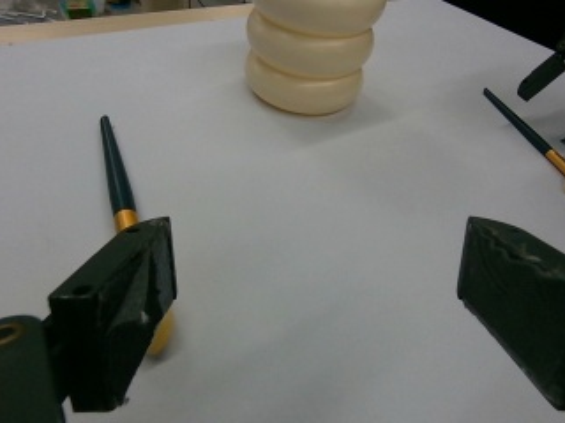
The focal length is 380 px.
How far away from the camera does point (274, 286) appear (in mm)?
204

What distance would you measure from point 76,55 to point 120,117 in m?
0.109

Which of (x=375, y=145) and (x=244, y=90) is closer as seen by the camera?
(x=375, y=145)

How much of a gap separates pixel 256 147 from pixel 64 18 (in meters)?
2.173

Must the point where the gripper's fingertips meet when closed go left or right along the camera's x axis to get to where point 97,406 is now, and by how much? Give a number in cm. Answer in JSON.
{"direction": "left", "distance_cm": 4.5}

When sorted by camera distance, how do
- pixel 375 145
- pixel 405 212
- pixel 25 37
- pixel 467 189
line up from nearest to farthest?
pixel 405 212
pixel 467 189
pixel 375 145
pixel 25 37

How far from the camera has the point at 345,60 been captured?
28.7 centimetres

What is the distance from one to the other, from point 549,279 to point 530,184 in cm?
27.3

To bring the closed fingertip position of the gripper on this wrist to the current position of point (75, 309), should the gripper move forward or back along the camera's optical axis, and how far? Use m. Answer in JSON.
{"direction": "back", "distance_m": 0.049}

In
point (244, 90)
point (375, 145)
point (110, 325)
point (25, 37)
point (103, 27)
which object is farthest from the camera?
point (103, 27)

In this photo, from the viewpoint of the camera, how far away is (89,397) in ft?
0.226

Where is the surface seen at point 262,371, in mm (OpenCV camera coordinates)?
(-9, 72, 172)

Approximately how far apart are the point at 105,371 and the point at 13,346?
0.050 ft

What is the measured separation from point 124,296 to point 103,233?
15.8 cm

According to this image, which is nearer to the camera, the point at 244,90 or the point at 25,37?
the point at 244,90

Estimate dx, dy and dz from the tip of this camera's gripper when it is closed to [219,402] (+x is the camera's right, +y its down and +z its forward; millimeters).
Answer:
(-37, 73, 47)

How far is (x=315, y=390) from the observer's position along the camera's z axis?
6.65 inches

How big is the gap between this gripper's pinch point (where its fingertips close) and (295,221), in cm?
12.4

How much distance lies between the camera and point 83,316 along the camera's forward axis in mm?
64

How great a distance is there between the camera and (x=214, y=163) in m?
0.266

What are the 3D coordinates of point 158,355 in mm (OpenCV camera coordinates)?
(-55, 64, 171)

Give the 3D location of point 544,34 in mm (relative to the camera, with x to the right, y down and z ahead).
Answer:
(401, -271, 575)

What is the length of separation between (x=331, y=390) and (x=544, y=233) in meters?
0.193

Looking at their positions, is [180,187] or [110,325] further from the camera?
[180,187]

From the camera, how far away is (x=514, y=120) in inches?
13.94

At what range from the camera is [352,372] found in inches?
6.94

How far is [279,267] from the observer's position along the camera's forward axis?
21.2 centimetres
